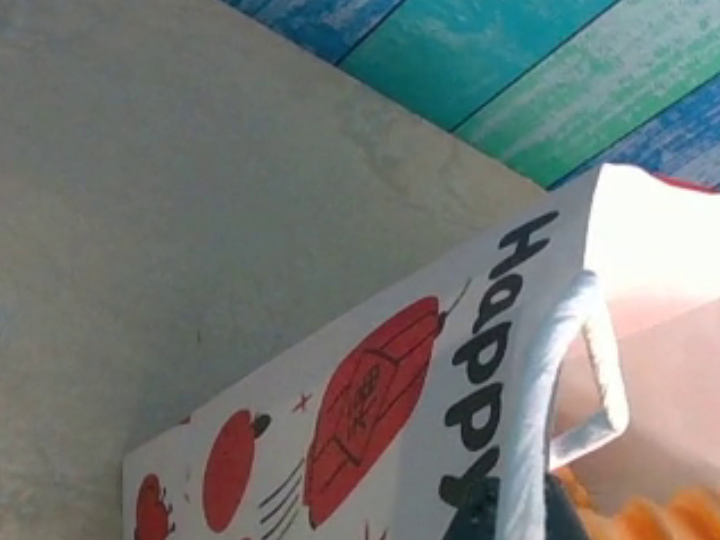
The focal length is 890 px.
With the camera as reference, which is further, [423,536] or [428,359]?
[428,359]

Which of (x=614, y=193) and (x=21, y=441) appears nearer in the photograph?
(x=614, y=193)

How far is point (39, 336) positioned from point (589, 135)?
380mm

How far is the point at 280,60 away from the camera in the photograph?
51.3 centimetres

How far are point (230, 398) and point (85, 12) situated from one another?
0.24 metres

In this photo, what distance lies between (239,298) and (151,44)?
0.14 metres

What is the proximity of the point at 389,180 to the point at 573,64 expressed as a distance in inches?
5.58

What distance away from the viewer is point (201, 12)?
0.49 metres

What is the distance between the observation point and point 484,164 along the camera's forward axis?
59.0 centimetres

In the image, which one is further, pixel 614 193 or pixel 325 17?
pixel 325 17

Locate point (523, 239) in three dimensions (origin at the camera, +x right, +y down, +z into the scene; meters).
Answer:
(0.035, -0.007, 0.187)

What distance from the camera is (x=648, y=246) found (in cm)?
22.6

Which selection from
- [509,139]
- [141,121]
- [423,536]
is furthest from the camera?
[509,139]

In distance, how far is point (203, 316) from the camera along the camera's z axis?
422 mm

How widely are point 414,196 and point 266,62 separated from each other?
0.378 ft

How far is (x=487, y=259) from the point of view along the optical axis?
19.5 cm

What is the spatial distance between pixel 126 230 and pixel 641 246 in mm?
259

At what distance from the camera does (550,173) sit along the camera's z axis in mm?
637

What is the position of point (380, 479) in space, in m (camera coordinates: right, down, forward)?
(0.005, 0.046, 0.200)

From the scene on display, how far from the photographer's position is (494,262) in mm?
193

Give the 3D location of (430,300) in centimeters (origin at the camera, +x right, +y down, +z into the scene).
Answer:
(1.7, 0.7, 21.0)

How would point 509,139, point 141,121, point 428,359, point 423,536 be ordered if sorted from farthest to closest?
point 509,139, point 141,121, point 428,359, point 423,536

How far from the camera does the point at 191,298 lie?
16.59 inches
